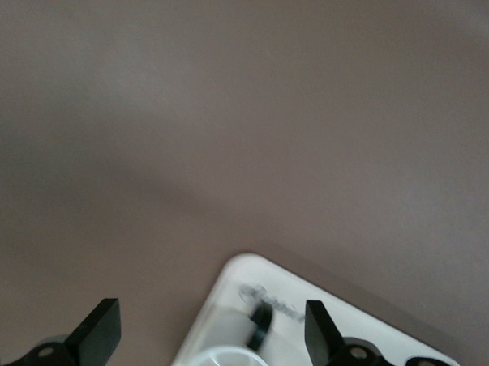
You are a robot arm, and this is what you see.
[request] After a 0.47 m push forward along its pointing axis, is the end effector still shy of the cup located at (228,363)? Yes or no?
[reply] No.
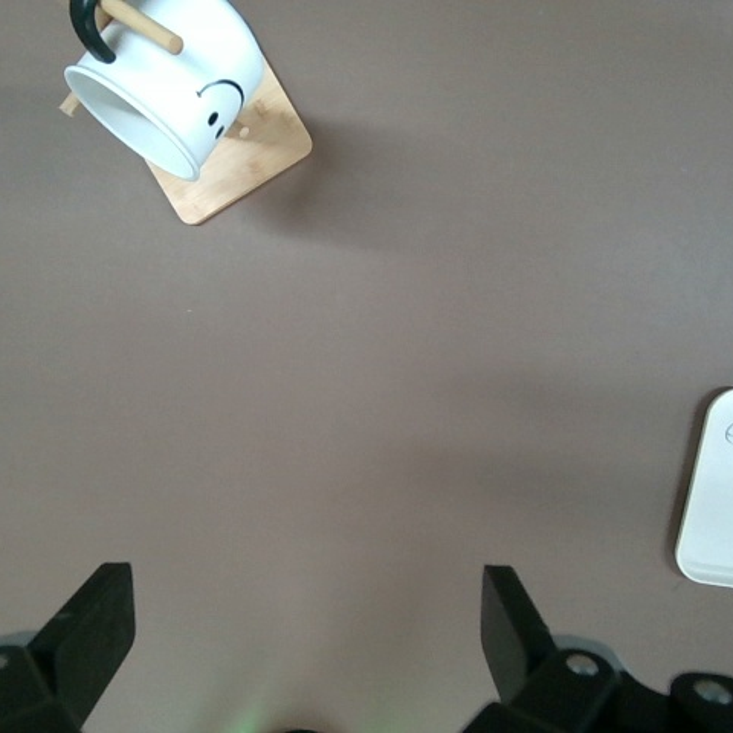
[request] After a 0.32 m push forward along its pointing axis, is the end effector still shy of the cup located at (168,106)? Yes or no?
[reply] No.
